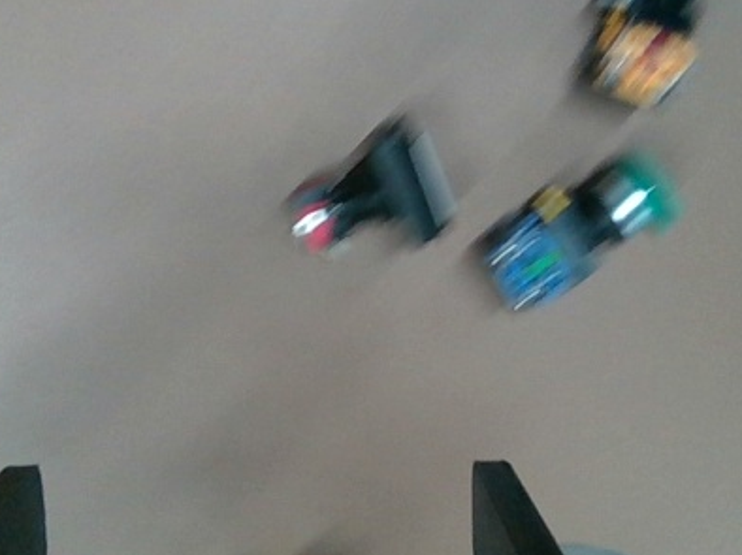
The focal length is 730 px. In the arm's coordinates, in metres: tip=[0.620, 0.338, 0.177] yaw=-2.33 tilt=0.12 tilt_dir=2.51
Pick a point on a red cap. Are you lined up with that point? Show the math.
Red cap: at (317, 226)
Where the gripper would land: (274, 249)
Gap right in the picture ≈ 0.019 m
Gap up in the picture ≈ 0.014 m
Picture right, in the arm's axes = (cos(yaw), sin(yaw)) = (cos(-2.33), sin(-2.33)) = (-0.688, -0.725)
Picture up, in the arm's axes = (-sin(yaw), cos(yaw)) = (0.725, -0.688)
Move = gap right * picture right + gap up * picture up = 0.019 * (-0.688, -0.725) + 0.014 * (0.725, -0.688) = (-0.003, -0.023) m
Goal = tip + move = (0.620, 0.338) + (-0.003, -0.023) = (0.617, 0.315) m
Length of the move = sqrt((-0.003)^2 + (-0.023)^2) = 0.023 m
Lined up (within 0.02 m)? 0.023 >= 0.02, so no
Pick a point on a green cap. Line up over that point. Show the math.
Green cap: at (654, 194)
Where the gripper would land: (274, 249)
Gap right in the picture ≈ 0.163 m
Gap up in the picture ≈ 0.028 m
Picture right, in the arm's axes = (cos(yaw), sin(yaw)) = (cos(-2.33), sin(-2.33)) = (-0.688, -0.725)
Picture up, in the arm's axes = (-sin(yaw), cos(yaw)) = (0.725, -0.688)
Move = gap right * picture right + gap up * picture up = 0.163 * (-0.688, -0.725) + 0.028 * (0.725, -0.688) = (-0.092, -0.137) m
Goal = tip + move = (0.620, 0.338) + (-0.092, -0.137) = (0.528, 0.201) m
Length of the move = sqrt((-0.092)^2 + (-0.137)^2) = 0.165 m
Already lined up (within 0.02 m)? 0.165 >= 0.02, so no
